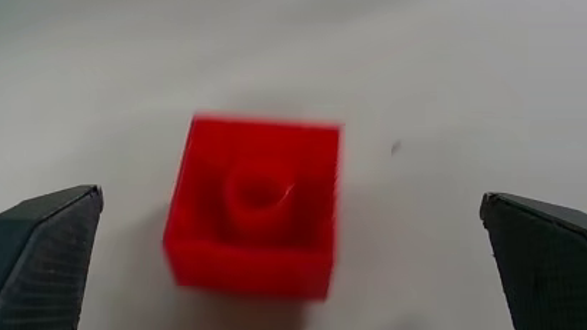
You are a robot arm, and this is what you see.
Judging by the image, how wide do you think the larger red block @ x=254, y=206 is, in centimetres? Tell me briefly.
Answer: The larger red block @ x=254, y=206 has a width of 3.4 cm.
